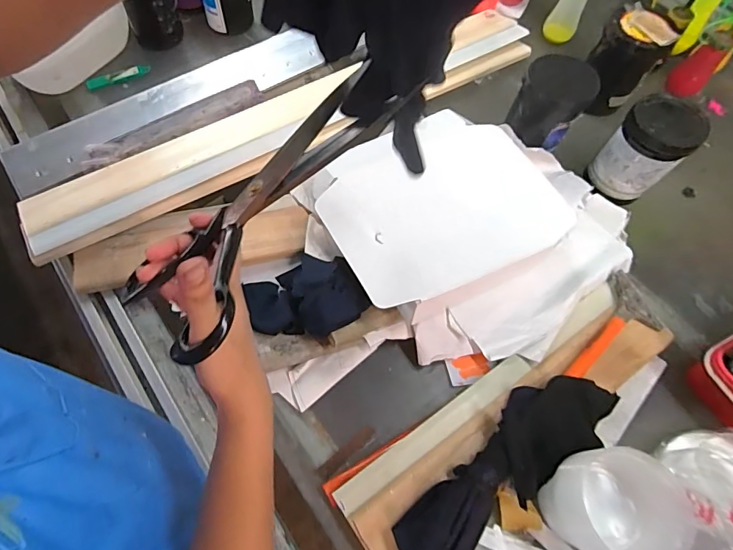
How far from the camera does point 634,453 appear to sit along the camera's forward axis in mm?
544

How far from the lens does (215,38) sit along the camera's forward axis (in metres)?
0.925

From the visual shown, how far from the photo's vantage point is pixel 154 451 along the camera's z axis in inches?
15.14

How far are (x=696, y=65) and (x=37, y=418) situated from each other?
1.118 metres

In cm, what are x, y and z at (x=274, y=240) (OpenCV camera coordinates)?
(-14.6, -5.5, 69.8)

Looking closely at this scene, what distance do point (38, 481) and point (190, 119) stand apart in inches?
25.62

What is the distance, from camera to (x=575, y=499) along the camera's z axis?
565 millimetres

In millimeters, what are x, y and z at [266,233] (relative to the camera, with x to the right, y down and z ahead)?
(-161, -66, 703)

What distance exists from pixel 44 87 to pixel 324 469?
2.739 feet

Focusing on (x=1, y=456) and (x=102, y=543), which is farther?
(x=102, y=543)

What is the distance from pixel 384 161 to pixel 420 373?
31.9 centimetres

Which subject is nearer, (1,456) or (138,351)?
(1,456)

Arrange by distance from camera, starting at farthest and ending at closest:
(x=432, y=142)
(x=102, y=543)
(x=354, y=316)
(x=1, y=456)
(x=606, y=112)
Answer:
(x=606, y=112)
(x=432, y=142)
(x=354, y=316)
(x=102, y=543)
(x=1, y=456)

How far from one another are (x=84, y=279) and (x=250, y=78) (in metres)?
0.461

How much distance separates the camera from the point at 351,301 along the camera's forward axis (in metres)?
0.633

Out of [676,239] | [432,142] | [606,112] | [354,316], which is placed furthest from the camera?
[606,112]

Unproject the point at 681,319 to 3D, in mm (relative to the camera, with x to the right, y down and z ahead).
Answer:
(462, 64, 735)

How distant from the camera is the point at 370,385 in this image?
66.8cm

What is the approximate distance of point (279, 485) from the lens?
3.639 ft

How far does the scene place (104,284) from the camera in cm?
63.9

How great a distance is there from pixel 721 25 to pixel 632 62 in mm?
192

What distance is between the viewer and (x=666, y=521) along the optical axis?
519 millimetres

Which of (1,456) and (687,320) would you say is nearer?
(1,456)
